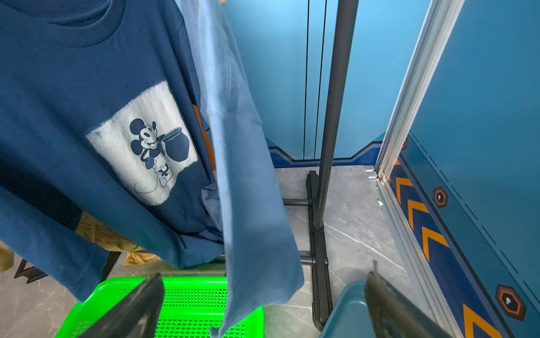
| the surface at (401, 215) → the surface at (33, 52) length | 0.809 m |
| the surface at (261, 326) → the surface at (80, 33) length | 0.481 m |
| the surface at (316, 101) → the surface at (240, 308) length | 0.539 m |
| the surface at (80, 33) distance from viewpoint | 0.254 m |
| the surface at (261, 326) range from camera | 0.344 m |
